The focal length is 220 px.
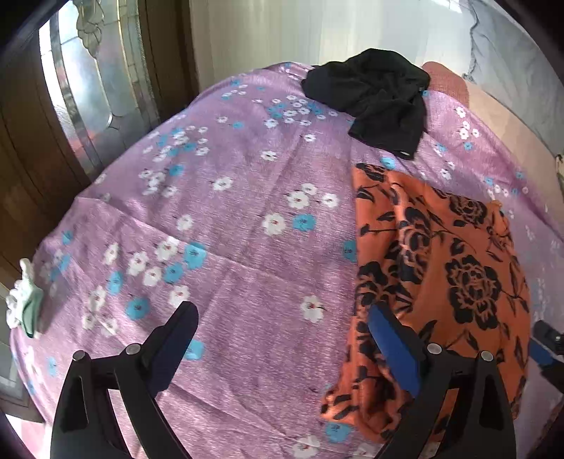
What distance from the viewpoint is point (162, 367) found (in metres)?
0.070

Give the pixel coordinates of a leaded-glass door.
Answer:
(88, 88)

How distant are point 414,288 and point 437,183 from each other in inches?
9.98

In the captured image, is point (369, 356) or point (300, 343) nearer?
point (369, 356)

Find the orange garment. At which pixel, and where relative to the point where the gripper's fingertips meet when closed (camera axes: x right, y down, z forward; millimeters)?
[455,268], offset (139, -14, 1)

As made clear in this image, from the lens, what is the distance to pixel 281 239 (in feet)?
0.660

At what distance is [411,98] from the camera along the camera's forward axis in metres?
0.343

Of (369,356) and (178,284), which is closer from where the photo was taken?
(369,356)

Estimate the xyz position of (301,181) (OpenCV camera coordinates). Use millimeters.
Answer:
(24, -73, 250)

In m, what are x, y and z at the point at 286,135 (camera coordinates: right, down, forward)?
(0.009, -0.170, 0.311)

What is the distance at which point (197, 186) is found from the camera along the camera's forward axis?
0.796 feet

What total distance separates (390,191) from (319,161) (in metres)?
0.119

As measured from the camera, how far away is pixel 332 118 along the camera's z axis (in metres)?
0.345

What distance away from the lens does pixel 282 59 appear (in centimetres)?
61.2

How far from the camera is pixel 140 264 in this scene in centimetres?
17.6

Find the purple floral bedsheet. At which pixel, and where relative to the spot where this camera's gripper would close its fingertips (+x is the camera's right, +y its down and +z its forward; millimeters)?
(229, 219), offset (-52, -59, 84)

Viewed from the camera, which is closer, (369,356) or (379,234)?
(369,356)

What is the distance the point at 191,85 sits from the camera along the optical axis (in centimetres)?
68.0

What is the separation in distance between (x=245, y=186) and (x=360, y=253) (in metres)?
0.151

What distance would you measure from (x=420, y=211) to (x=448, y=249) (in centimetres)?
4.1
